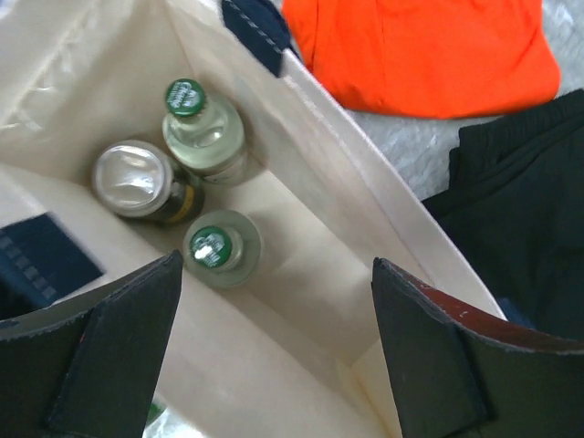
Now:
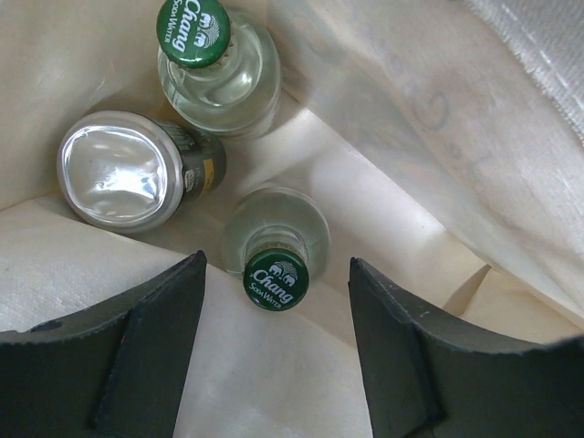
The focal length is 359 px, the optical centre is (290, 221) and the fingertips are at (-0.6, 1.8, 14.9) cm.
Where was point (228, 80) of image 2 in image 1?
[205, 132]
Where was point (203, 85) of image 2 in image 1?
[189, 133]
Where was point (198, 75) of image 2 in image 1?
[185, 123]
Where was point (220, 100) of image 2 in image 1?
[199, 144]
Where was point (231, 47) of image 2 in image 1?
[205, 109]
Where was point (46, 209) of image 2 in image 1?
[79, 190]
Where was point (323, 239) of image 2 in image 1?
[255, 241]
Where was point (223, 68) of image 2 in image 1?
[200, 121]
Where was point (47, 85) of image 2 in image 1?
[100, 111]
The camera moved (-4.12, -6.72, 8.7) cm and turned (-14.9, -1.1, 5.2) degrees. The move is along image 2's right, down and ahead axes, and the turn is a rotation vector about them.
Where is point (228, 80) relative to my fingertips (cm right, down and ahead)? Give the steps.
Same point in image 1: (205, 132)
Lens distortion: small
Without the rotation = (205, 132) rotated by (14.9, 1.1, -5.2) degrees = (191, 33)
Parallax in y = 33 - 80 = -47 px
Pixels from centre = 33 - 221 = -188 px
Depth = (focal length × move down - pixels from centre × move ahead) / parallax = (359 × (-6.72) - (-188) × 8.7) / (-47) = (-2412.48 - (-1635.6)) / (-47) = -776.88 / (-47) = 16.5 cm
Right of the camera = (x - centre x) × depth / focal length = (228 - 290) × 16.5 / 359 = -2.8 cm
Down from the camera = (y - centre y) × depth / focal length = (80 - 221) × 16.5 / 359 = -6.5 cm
From the fingertips = (right, down, depth) - fingertips = (-2.8, -6.5, 16.5) - (-0.6, 1.8, 14.9) = (-2.2, -8.3, 1.6) cm
Would the fingertips close on that exact spot? no
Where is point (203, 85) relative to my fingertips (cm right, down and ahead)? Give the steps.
Same point in image 1: (189, 133)
Lens distortion: small
Without the rotation = (189, 133) rotated by (14.9, 1.1, -5.2) degrees = (174, 36)
Parallax in y = 36 - 85 = -49 px
Pixels from centre = 36 - 221 = -185 px
Depth = (focal length × move down - pixels from centre × move ahead) / parallax = (359 × (-6.72) - (-185) × 8.7) / (-49) = (-2412.48 - (-1609.5)) / (-49) = -802.98 / (-49) = 16.4 cm
Right of the camera = (x - centre x) × depth / focal length = (203 - 290) × 16.4 / 359 = -4.0 cm
Down from the camera = (y - centre y) × depth / focal length = (85 - 221) × 16.4 / 359 = -6.2 cm
From the fingertips = (right, down, depth) - fingertips = (-4.0, -6.2, 16.4) - (-0.6, 1.8, 14.9) = (-3.4, -8.0, 1.5) cm
Would the fingertips close on that exact spot? no
